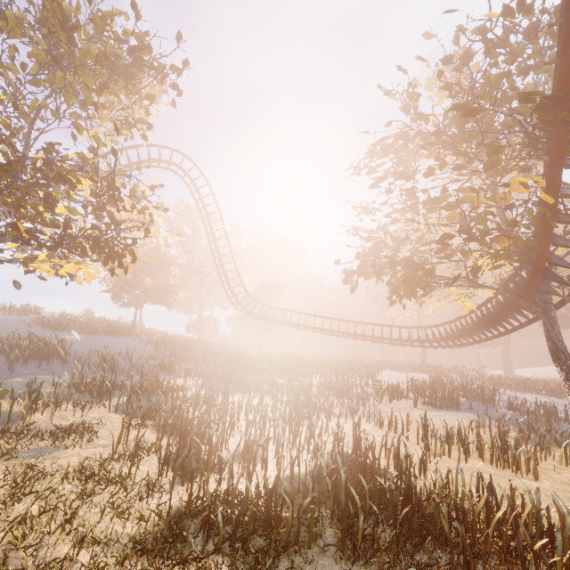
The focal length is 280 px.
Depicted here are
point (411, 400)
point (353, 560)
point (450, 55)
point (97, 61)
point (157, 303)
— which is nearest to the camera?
point (353, 560)

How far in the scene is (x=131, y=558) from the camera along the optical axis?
4848 millimetres

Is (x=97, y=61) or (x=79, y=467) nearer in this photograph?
(x=79, y=467)

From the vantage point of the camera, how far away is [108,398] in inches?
535

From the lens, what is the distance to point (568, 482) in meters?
9.47

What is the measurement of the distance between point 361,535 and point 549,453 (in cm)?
1103

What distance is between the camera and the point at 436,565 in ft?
18.2

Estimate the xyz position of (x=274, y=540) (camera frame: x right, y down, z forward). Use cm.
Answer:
(-19, 471, 527)

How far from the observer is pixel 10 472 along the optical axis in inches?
267

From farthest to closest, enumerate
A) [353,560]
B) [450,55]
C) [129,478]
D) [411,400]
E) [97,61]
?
[411,400], [450,55], [97,61], [129,478], [353,560]

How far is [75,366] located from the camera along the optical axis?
706 inches

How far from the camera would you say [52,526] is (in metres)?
5.42

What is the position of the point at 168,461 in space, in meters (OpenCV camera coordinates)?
(-3.12, 4.74, 7.64)

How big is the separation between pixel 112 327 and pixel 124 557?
39668 mm

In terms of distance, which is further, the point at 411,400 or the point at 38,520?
the point at 411,400

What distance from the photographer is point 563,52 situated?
7.13 meters

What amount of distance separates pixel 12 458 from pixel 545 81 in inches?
965

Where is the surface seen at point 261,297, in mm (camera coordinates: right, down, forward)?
(-3504, 1785, 42312)

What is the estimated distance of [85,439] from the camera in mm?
9391

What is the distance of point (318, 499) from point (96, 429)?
8298 millimetres

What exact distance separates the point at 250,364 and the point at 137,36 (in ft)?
91.4

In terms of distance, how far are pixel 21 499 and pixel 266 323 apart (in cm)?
3534

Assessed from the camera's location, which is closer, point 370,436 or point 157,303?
point 370,436
